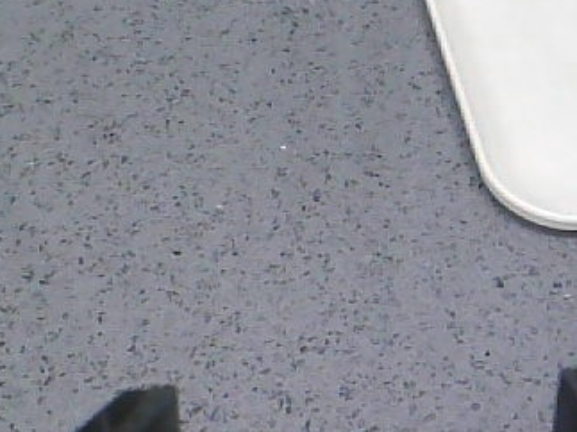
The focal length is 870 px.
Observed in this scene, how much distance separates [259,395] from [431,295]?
0.069 metres

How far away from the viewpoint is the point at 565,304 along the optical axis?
29.7cm

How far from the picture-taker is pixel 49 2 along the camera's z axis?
0.398 metres

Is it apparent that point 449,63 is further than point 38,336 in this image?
Yes

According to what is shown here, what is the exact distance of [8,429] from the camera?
0.286 metres

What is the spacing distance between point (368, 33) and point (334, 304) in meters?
0.133

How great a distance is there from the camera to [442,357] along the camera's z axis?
0.289 meters

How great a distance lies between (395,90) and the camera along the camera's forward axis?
35.8cm

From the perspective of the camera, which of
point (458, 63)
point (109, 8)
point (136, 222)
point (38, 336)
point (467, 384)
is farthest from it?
point (109, 8)

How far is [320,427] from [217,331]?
1.96 inches

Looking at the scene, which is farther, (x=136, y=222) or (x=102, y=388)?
(x=136, y=222)

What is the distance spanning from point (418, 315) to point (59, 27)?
203mm

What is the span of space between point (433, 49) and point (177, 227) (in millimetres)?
134

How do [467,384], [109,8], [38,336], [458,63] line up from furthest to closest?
[109,8], [458,63], [38,336], [467,384]

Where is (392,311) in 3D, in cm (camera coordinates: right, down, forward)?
(3.6, 3.3, 30.0)

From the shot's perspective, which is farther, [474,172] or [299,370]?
[474,172]

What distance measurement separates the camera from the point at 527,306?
0.297m

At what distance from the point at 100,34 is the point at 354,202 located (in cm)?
13.9

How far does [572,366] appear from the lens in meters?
0.283

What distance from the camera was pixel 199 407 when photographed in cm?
28.5

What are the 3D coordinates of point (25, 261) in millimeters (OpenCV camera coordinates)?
(-92, 16, 321)

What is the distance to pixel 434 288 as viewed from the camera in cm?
30.4

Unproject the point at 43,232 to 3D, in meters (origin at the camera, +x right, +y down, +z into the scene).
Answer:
(-0.088, 0.006, 0.328)
